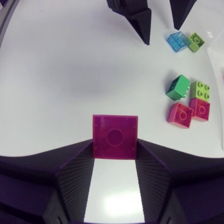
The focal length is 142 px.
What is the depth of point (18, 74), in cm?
21.2
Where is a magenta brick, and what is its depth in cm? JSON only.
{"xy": [114, 131], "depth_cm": 9.7}
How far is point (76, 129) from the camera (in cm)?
20.3
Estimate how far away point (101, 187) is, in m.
0.189
